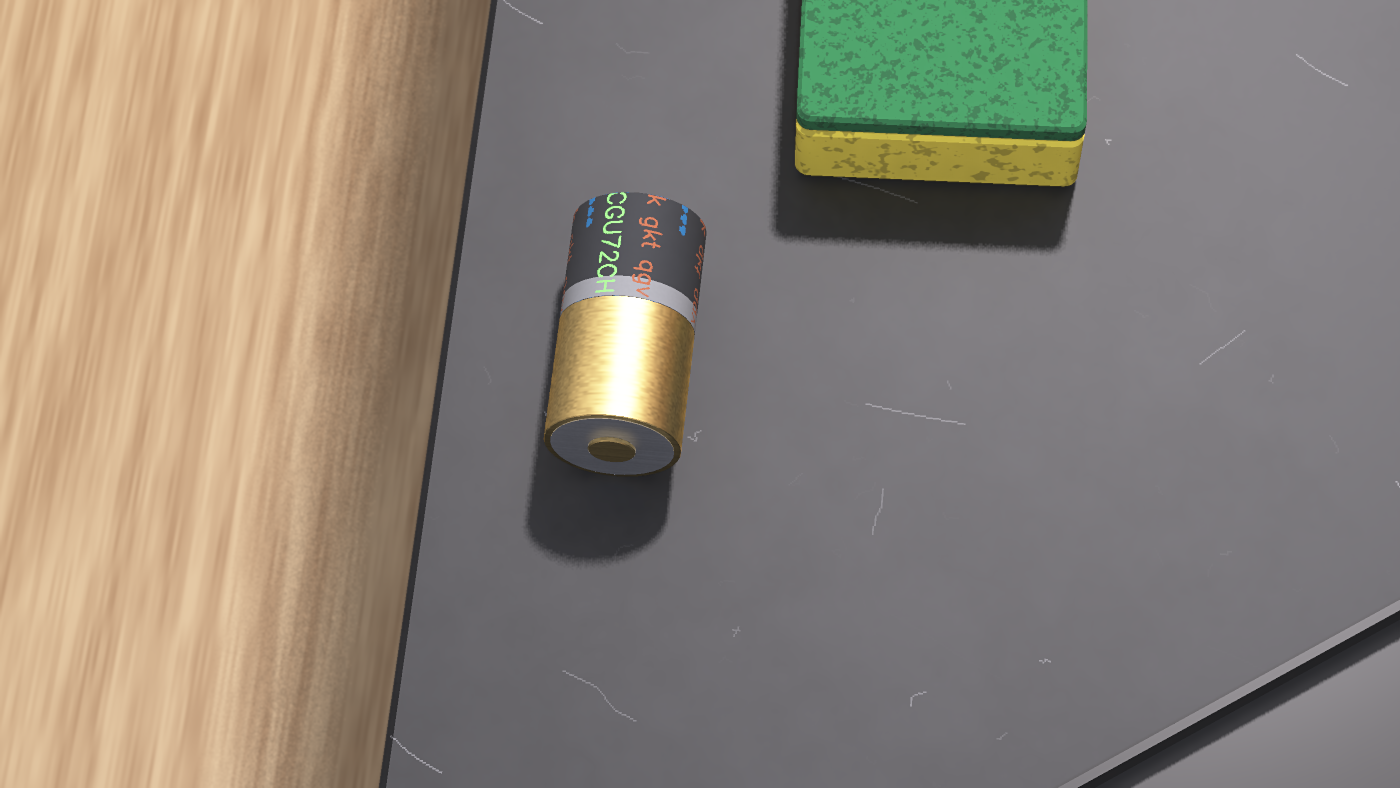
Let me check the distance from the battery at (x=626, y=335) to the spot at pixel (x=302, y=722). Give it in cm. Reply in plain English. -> The distance of the battery at (x=626, y=335) from the spot at pixel (x=302, y=722) is about 69.1 cm.
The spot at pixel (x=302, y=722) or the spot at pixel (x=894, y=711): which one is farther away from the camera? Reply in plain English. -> Measured from the camera, the farther of the spot at pixel (x=302, y=722) and the spot at pixel (x=894, y=711) is the spot at pixel (x=302, y=722).
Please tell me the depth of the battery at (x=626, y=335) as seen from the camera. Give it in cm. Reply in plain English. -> The battery at (x=626, y=335) lies at roughly 86.2 cm from the camera.
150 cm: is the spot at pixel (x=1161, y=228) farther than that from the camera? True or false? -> False.
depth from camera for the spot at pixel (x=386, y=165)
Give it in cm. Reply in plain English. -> The spot at pixel (x=386, y=165) sits 164.1 cm from the camera.
